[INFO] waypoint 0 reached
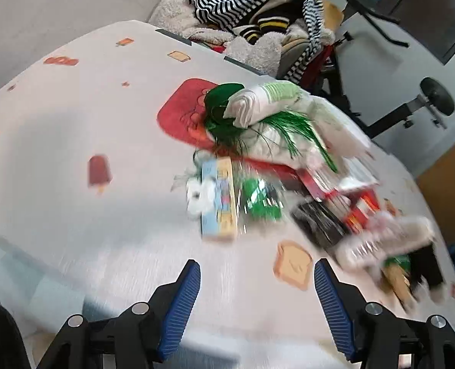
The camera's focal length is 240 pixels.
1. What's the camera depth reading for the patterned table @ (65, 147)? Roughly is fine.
approximately 191 millimetres
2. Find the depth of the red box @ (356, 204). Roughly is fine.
approximately 281 millimetres
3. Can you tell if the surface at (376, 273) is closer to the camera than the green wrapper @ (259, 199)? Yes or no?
no
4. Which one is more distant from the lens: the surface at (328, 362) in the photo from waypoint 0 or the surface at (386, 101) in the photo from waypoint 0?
the surface at (386, 101) in the photo from waypoint 0
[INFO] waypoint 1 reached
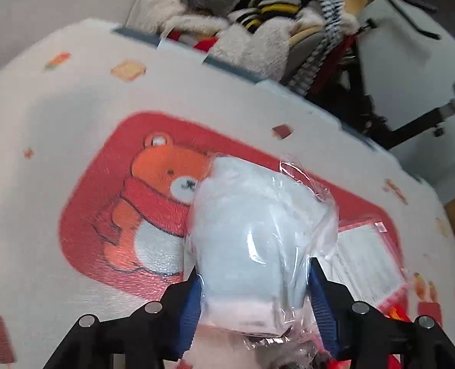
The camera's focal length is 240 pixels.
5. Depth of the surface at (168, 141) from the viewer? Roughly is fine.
approximately 223 millimetres
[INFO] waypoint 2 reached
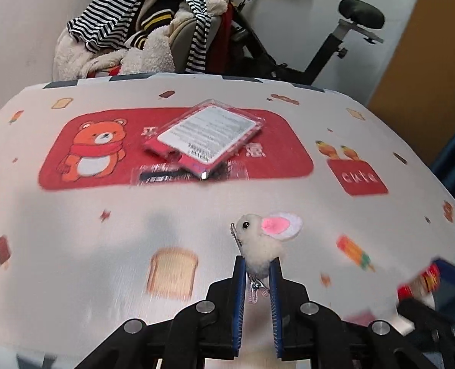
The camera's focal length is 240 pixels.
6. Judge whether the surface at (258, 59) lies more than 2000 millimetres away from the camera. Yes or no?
no
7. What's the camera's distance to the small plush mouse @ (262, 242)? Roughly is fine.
approximately 119 millimetres
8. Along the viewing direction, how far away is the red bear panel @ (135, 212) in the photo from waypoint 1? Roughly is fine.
approximately 172 millimetres
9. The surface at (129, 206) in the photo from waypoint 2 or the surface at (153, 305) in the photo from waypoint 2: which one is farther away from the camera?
the surface at (129, 206) in the photo from waypoint 2
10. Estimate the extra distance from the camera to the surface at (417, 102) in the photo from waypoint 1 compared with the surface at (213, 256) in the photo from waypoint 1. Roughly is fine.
approximately 698 millimetres
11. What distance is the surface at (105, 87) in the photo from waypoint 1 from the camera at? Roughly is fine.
approximately 236 millimetres
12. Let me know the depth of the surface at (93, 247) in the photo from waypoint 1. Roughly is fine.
approximately 145 millimetres
